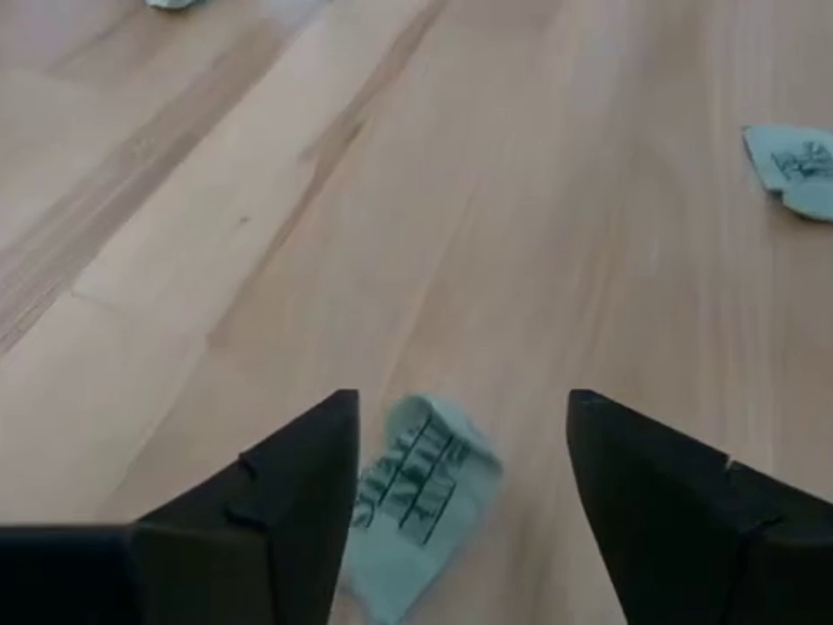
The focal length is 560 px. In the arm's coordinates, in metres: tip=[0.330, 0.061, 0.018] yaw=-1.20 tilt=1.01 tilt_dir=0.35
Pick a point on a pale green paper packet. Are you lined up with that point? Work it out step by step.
Pale green paper packet: pixel (429, 485)
Going straight down, the gripper lands at: (452, 455)
Offset right in the picture: about -0.006 m
Offset up in the picture: about -0.006 m
Picture right, in the arm's axes = (cos(yaw), sin(yaw)) = (cos(-1.20), sin(-1.20)) = (0.362, -0.932)
Picture up, in the arm's axes = (-sin(yaw), cos(yaw)) = (0.932, 0.362)
Move = offset right * picture right + offset up * picture up = -0.006 * (0.362, -0.932) + (-0.006) * (0.932, 0.362) = (-0.008, 0.003) m
Target = tip + move = (0.330, 0.061) + (-0.008, 0.003) = (0.322, 0.064) m
Length of the move = sqrt((-0.008)^2 + 0.003^2) = 0.009 m
Lined up (within 0.02 m)? 0.009 < 0.02, so yes
